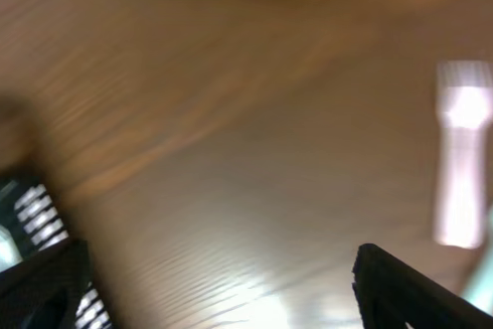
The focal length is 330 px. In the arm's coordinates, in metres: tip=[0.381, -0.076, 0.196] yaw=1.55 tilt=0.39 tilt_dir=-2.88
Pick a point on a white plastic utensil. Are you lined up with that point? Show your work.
White plastic utensil: at (469, 92)
Going straight down, the gripper lands at: (246, 172)
Offset right in the image: about 0.190 m
Offset up in the image: about 0.074 m
Image right, in the arm's axes = (cos(yaw), sin(yaw)) = (cos(1.55), sin(1.55)) = (0.021, 1.000)
Image up, in the arm's axes = (-sin(yaw), cos(yaw)) = (-1.000, 0.021)
Move = offset right * image right + offset up * image up = 0.190 * (0.021, 1.000) + 0.074 * (-1.000, 0.021) = (-0.070, 0.192) m
New position = tip + move = (0.381, -0.076) + (-0.070, 0.192) = (0.311, 0.116) m
Distance to move = sqrt((-0.070)^2 + 0.192^2) = 0.204 m
Lined up (within 0.02 m)? 0.204 >= 0.02, so no
